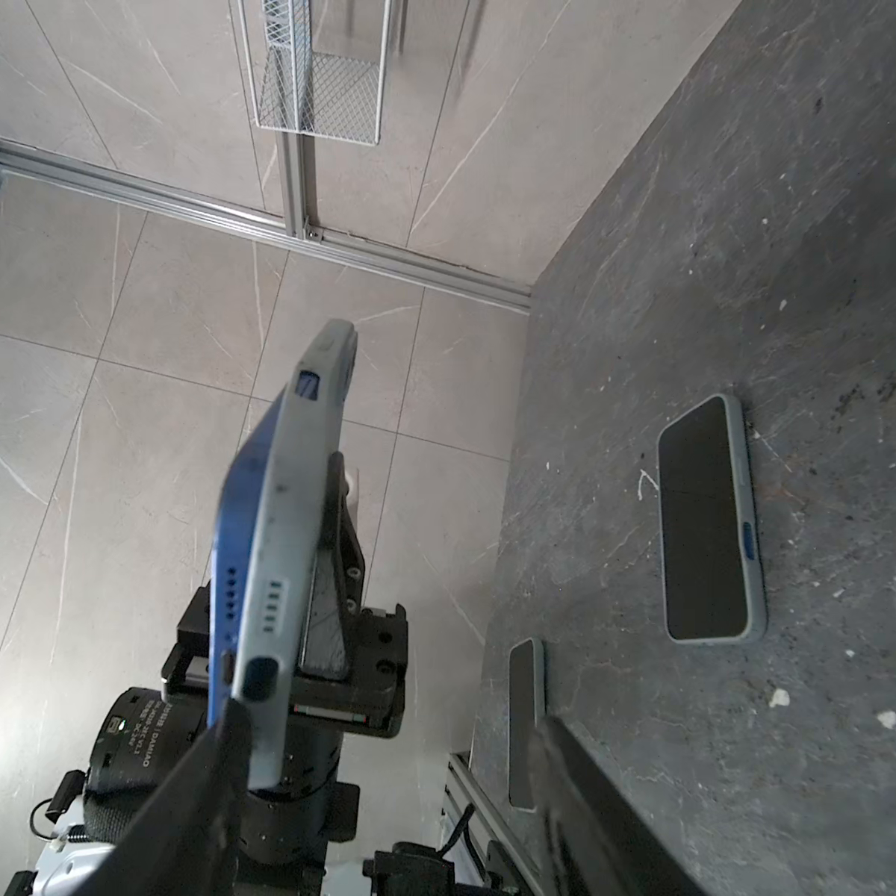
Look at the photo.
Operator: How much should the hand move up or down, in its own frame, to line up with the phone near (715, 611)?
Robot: down: 131 millimetres
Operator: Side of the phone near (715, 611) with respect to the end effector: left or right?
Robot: right
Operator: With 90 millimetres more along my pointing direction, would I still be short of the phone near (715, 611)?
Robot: yes
